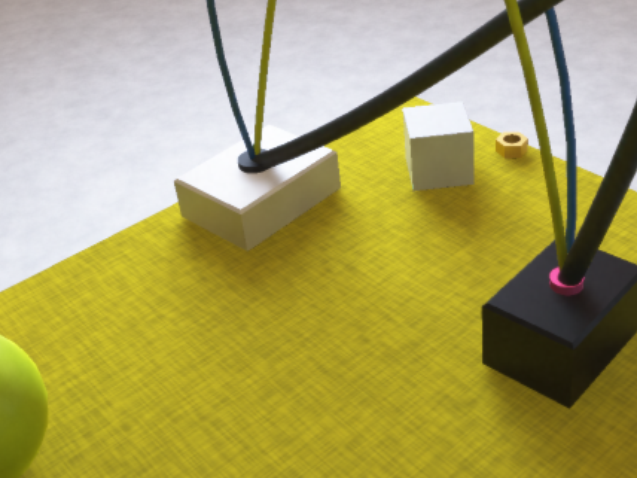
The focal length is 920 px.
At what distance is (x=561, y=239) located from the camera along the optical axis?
0.438 m

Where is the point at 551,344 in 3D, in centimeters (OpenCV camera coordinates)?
(11.0, 5.0, 43.3)

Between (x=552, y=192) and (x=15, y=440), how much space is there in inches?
10.43

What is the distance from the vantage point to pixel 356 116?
0.521m

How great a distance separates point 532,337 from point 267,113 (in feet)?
6.172

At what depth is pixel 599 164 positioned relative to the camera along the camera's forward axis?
1.941m

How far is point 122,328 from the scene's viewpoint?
1.755ft

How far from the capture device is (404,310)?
1.709 ft

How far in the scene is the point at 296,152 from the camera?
0.568m

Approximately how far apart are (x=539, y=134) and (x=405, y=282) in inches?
6.26

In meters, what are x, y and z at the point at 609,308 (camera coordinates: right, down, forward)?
(0.141, 0.034, 0.443)

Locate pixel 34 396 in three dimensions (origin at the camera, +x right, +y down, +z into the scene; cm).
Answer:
(-12.9, 7.1, 43.1)

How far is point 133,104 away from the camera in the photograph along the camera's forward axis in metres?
2.385

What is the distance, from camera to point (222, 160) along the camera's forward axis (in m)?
0.611

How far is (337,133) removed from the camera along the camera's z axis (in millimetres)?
538
